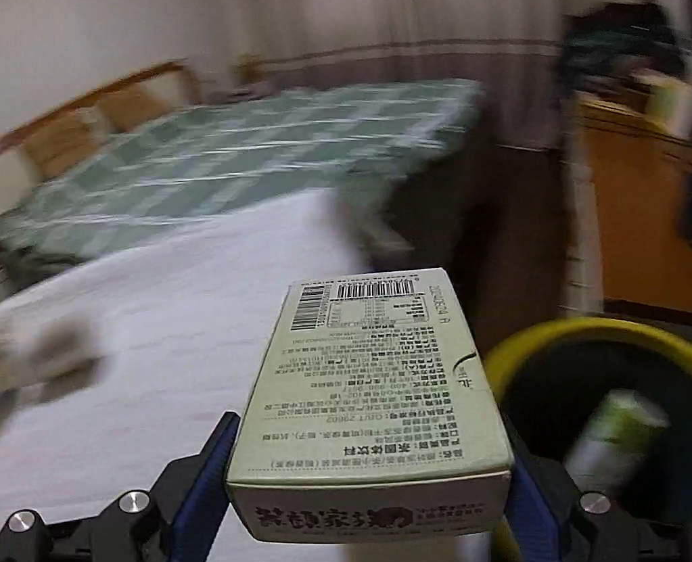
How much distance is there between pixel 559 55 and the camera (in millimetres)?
1742

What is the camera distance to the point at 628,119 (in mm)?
1203

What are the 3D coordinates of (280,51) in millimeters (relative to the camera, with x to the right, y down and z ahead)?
(-530, -1830, 2914)

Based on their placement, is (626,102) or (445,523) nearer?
(445,523)

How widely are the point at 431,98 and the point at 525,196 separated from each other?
85.2 cm

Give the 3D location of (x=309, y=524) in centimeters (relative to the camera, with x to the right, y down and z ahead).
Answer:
(-0.9, 5.9, 8.8)

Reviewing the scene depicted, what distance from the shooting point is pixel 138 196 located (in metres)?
1.300

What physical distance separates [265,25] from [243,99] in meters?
0.648

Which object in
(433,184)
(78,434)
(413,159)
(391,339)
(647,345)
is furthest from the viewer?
(433,184)

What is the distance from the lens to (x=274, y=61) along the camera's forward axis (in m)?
2.984

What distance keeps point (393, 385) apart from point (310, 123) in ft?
5.271

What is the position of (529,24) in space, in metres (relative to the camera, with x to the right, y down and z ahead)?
(1.130, -1.662, 2.093)

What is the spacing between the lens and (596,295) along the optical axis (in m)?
0.533

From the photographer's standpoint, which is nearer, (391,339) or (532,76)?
(391,339)

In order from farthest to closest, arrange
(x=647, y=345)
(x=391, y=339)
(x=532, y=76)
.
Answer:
(x=532, y=76) → (x=647, y=345) → (x=391, y=339)

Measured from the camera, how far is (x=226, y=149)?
5.002 ft

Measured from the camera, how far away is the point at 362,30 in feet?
8.520

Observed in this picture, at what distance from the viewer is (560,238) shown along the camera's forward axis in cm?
171.0

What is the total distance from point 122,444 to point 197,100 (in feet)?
10.323

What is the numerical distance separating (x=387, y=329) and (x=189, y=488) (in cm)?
7.9

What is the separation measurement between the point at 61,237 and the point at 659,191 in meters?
1.752

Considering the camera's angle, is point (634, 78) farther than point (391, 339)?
Yes

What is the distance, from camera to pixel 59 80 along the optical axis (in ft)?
6.137
